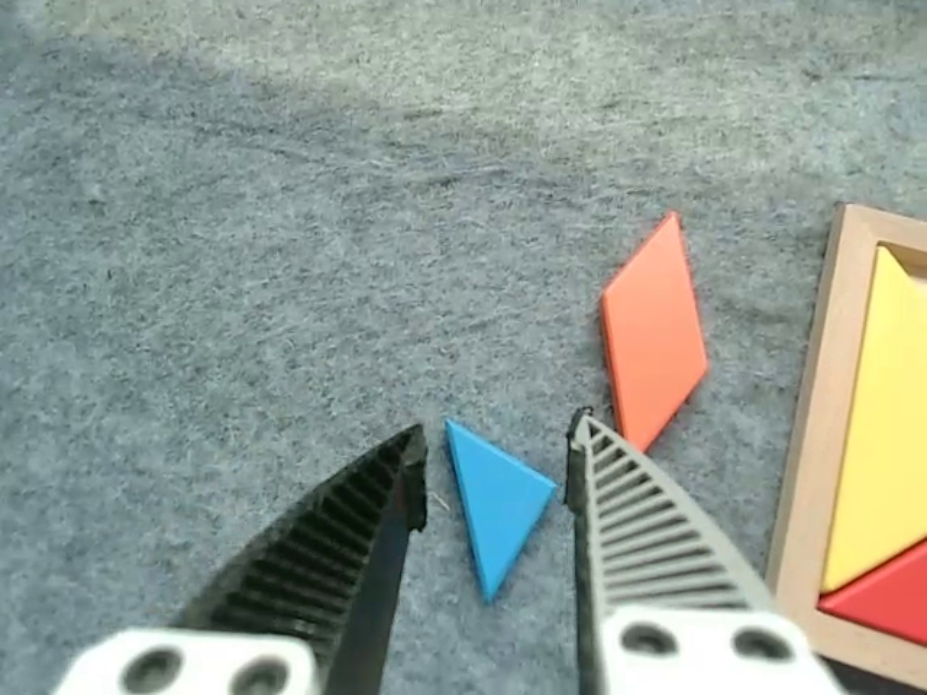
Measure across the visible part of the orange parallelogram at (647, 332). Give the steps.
Physical size ~ 2.7 cm
Endpoints: (603, 341), (700, 323)
Size in the image = sqrt((700 - 603)**2 + (341 - 323)**2) = 99 px
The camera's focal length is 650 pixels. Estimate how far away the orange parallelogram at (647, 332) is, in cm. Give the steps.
Depth = focal length * physical size / size in the image = 650 * 2.7 / 99 = 17.7 cm
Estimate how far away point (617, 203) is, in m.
0.20
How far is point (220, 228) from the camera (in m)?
0.20
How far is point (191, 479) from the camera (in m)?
0.18
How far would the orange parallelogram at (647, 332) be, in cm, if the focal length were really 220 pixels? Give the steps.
Depth = focal length * physical size / size in the image = 220 * 2.7 / 99 = 6.0 cm
